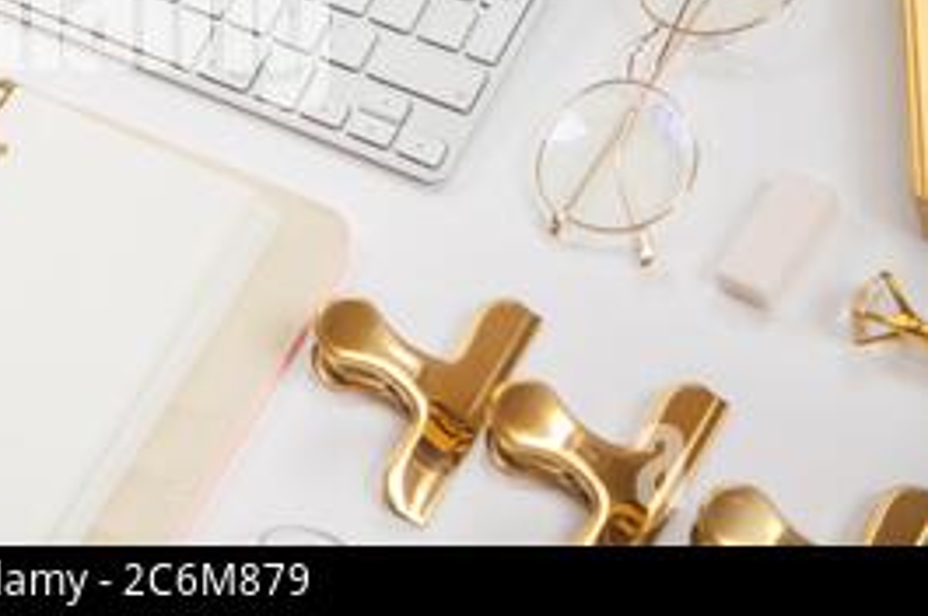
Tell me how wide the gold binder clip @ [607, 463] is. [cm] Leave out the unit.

6.3

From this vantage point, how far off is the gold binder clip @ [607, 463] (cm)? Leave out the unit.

105.5

